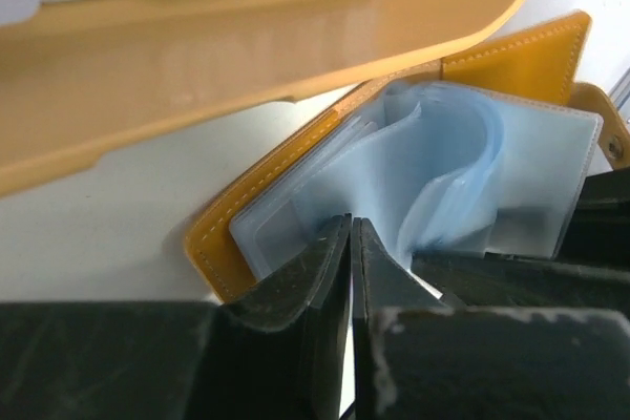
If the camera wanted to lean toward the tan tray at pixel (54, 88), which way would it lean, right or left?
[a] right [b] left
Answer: b
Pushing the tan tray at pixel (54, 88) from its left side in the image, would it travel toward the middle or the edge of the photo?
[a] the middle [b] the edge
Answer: a
